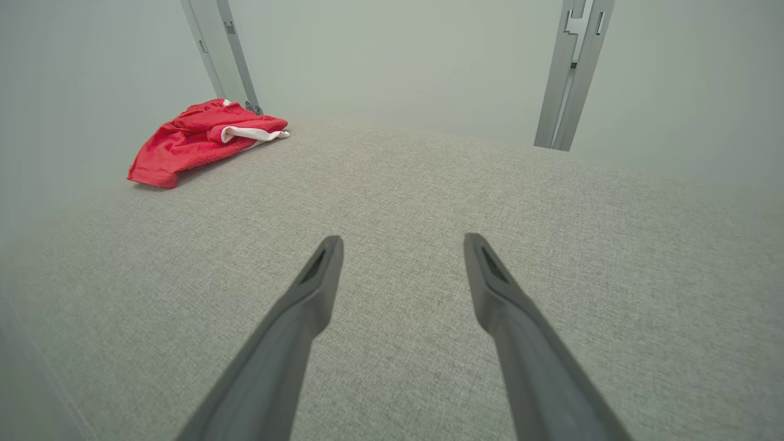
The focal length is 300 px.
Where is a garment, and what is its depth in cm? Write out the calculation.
Location: (195, 140)
Edges: (128, 175), (251, 110)
Size in pixels = sqrt((251 - 128)^2 + (175 - 110)^2) = 139 px
Physical size: about 19.8 cm
Distance = focal length * physical size / size in pixels = 300 * 19.8 / 139 = 42.7 cm
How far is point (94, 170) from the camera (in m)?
0.81
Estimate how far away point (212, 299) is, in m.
0.23
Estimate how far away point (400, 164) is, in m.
0.35
